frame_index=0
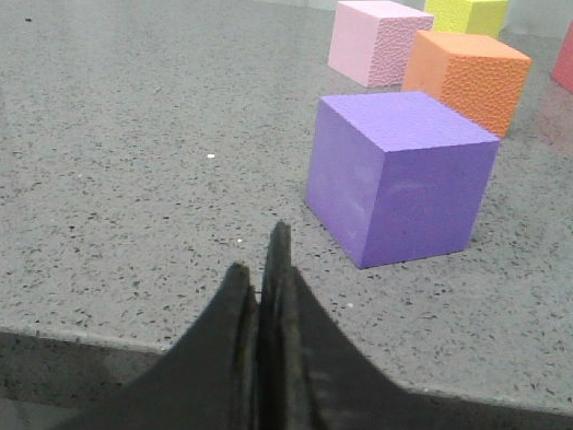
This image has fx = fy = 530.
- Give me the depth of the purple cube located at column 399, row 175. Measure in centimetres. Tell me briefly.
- 22.3 centimeters.
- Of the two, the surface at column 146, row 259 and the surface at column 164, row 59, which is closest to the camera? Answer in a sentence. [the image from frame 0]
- The surface at column 146, row 259 is closer.
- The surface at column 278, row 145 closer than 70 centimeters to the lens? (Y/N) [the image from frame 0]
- Y
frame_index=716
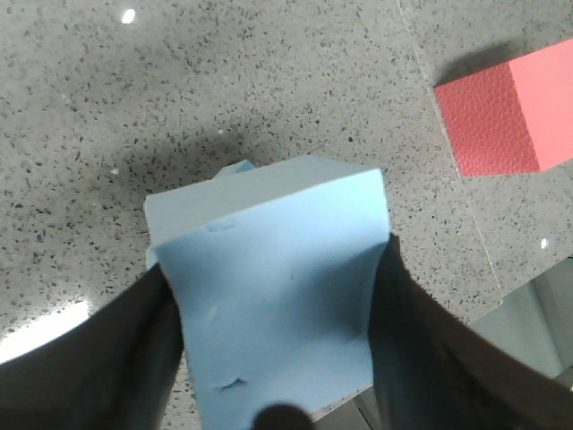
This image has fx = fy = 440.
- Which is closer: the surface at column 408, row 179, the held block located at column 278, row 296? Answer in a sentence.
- It's the held block located at column 278, row 296.
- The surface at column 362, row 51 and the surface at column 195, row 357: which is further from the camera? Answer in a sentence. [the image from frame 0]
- The more distant is the surface at column 362, row 51.
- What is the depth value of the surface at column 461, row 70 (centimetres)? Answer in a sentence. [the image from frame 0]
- I'd say 35.9 centimeters.
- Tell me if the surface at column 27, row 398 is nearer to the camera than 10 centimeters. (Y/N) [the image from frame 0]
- N
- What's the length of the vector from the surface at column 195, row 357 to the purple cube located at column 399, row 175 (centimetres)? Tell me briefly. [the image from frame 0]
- 16.0 centimeters
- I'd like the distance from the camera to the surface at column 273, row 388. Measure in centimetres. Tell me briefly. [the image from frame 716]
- Depth: 11.9 centimeters.
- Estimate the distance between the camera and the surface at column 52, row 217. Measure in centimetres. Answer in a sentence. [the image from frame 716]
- It's 21.3 centimeters away.
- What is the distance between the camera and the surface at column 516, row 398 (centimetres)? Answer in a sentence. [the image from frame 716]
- That's 6.4 centimeters.
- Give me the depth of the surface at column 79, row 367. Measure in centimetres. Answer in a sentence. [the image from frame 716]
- It's roughly 6.9 centimeters from the lens.
